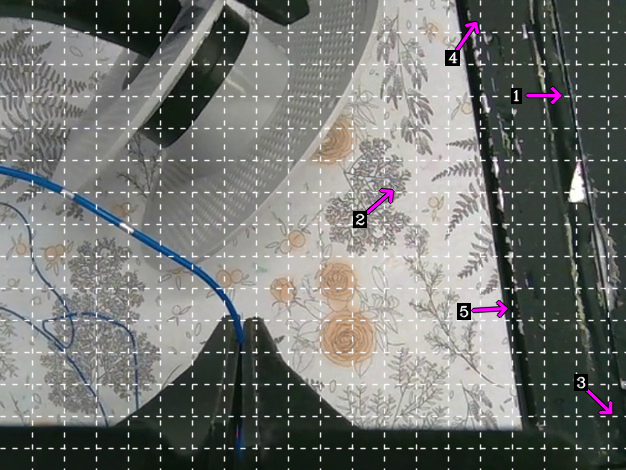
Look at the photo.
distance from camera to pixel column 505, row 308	40 cm
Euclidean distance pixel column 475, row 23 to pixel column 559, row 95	8 cm
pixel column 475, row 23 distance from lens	41 cm
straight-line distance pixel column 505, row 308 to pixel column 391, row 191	12 cm
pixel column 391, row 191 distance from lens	40 cm
